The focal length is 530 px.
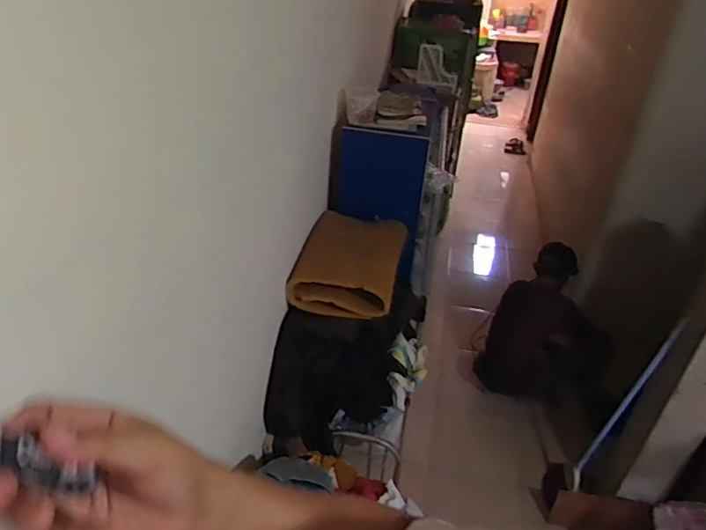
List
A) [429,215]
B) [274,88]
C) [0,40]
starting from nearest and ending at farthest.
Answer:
[0,40] < [274,88] < [429,215]

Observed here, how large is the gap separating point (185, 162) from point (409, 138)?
26.53 inches

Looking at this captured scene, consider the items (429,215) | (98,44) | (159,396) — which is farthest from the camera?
(429,215)

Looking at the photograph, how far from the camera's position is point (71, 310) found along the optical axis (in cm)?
124.7

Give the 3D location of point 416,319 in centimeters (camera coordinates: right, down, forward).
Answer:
(24.5, 20.8, 204.9)

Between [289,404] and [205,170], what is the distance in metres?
0.722

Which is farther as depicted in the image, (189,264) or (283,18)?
(283,18)

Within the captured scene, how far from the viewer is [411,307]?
1.990 metres

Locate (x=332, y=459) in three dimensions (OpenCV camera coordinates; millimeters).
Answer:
(-57, 531, 1459)

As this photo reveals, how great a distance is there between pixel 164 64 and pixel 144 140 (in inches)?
7.66

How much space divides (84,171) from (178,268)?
329 mm

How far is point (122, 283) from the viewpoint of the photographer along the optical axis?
1344mm

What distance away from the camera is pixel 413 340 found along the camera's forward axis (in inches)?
76.08

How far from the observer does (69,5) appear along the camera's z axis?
3.870ft

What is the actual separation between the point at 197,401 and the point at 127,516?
1.159 metres

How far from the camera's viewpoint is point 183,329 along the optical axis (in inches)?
56.47

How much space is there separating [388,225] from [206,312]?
0.695 metres

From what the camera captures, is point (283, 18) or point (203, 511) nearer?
point (203, 511)

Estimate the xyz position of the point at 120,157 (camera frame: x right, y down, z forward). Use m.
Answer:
(-0.583, -0.270, 1.335)

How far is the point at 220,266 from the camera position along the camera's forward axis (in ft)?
4.900

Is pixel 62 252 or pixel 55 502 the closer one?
pixel 55 502

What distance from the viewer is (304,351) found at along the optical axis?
5.144 feet

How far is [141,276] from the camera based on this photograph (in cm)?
137.5
